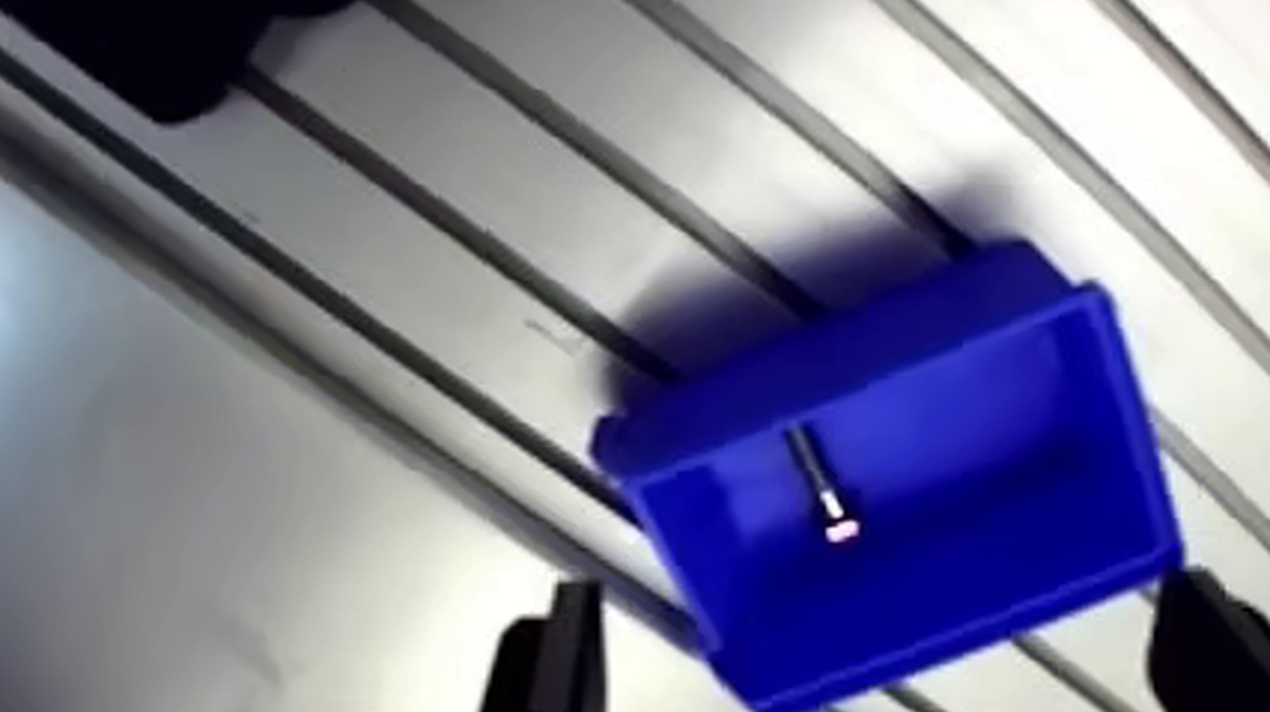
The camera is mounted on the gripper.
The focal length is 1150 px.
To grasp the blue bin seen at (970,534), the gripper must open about 11.6 centimeters.
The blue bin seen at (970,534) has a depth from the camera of 39.8 centimeters.
